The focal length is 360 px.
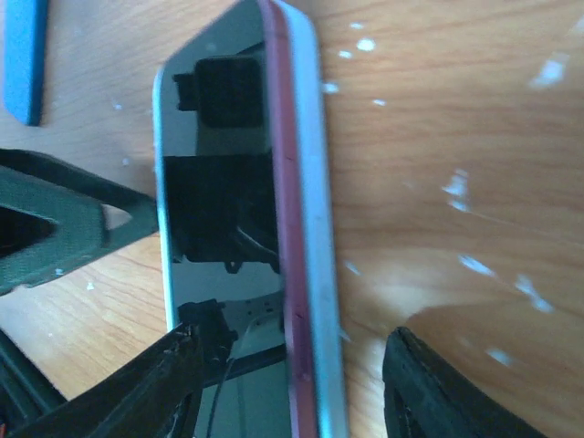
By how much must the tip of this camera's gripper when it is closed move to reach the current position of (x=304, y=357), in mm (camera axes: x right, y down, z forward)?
(2, 6, 3)

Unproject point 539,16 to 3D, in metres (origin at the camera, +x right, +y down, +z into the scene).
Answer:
(0.051, -0.041, 0.073)

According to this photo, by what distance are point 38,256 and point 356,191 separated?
4.06 inches

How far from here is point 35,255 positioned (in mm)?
114

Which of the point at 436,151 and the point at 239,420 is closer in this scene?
the point at 436,151

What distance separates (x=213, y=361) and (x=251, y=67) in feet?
0.318

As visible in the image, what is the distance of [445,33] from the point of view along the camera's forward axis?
84 mm

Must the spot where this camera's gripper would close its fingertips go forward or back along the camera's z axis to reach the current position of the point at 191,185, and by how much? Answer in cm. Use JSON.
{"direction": "forward", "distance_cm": 3.2}

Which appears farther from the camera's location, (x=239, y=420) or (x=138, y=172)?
(x=138, y=172)

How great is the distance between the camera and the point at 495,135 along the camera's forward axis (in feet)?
0.259

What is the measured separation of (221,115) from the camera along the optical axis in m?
0.114

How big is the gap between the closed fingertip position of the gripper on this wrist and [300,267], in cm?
1.9

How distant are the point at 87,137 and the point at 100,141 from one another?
19 millimetres

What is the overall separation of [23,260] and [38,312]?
0.227 m

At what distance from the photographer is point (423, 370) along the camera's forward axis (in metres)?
0.071

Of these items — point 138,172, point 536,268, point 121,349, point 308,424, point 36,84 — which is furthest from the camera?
point 36,84

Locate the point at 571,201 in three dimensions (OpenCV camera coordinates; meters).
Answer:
(0.057, -0.003, 0.071)

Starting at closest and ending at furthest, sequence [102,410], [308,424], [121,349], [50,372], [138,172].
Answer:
[102,410] → [308,424] → [138,172] → [121,349] → [50,372]

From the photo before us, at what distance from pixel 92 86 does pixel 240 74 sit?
5.68 inches

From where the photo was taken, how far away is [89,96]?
0.209 metres

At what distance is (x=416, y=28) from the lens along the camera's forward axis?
8.8 cm

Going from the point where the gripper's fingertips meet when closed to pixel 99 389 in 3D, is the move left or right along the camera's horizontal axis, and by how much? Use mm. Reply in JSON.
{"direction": "left", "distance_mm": 34}

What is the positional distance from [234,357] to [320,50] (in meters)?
0.100

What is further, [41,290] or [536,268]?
[41,290]

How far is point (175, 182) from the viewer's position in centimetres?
13.4

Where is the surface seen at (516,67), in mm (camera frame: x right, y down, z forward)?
(48, -32, 76)

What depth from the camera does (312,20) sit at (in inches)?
4.23
